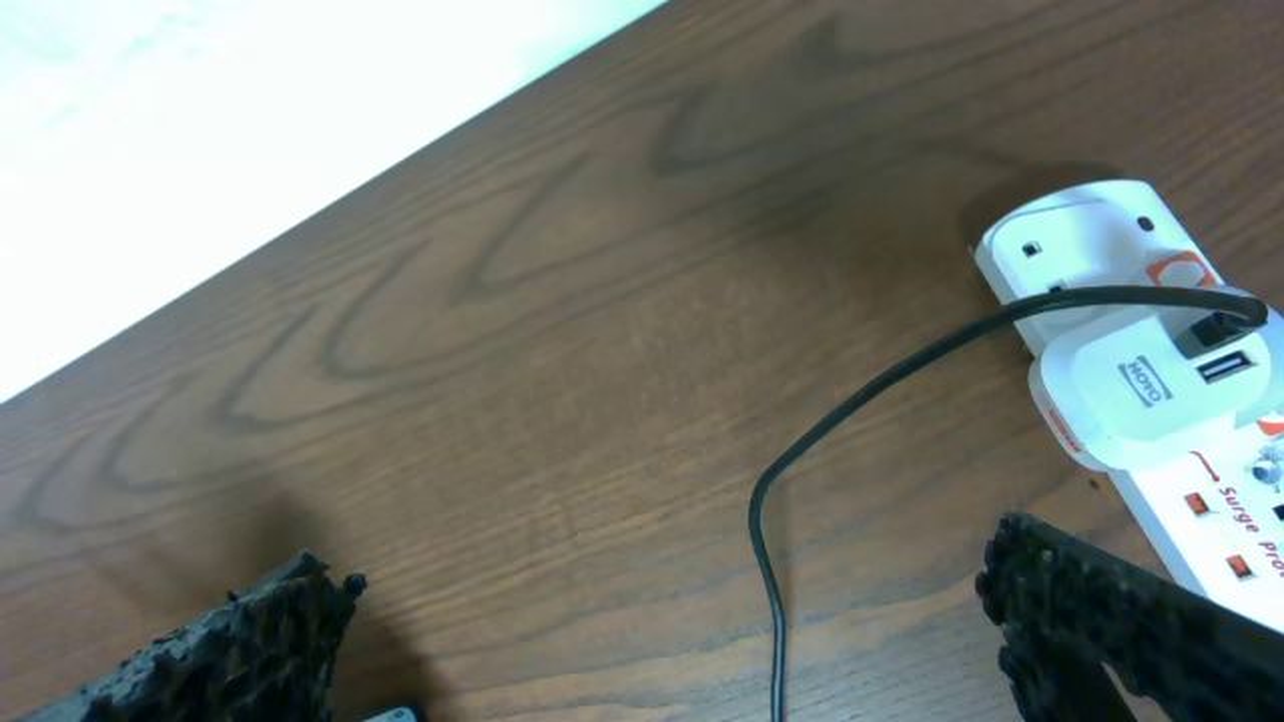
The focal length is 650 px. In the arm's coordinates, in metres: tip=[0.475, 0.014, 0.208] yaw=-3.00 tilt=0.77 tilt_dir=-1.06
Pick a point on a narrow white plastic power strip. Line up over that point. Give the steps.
Narrow white plastic power strip: at (1098, 233)
Where the gripper would land: (797, 562)
Error right in the image ≈ 0.127 m
Error up in the image ≈ 0.123 m
Image right, in the arm's axes = (cos(yaw), sin(yaw)) = (cos(-3.00), sin(-3.00)) = (-0.990, -0.141)
Image up, in the arm's axes = (-sin(yaw), cos(yaw)) = (0.141, -0.990)
Move = error right · image right + error up · image up = 0.127 · (-0.990, -0.141) + 0.123 · (0.141, -0.990) = (-0.108, -0.140) m
Goal = tip + move = (0.475, 0.014) + (-0.108, -0.140) = (0.367, -0.126) m
Distance to move = √((-0.108)² + (-0.140)²) = 0.177 m
Lined up already (within 0.02 m)? 0.177 ≥ 0.02, so no
